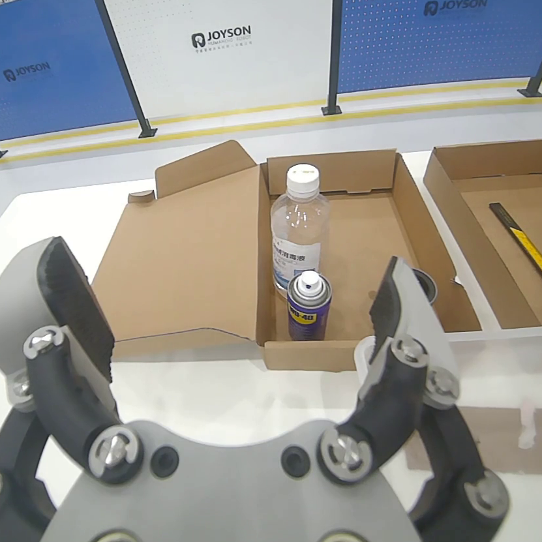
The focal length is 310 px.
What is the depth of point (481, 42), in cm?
197.1
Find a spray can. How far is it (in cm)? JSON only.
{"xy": [310, 304], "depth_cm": 29.8}
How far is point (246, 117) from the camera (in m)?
2.42
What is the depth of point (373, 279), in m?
0.41
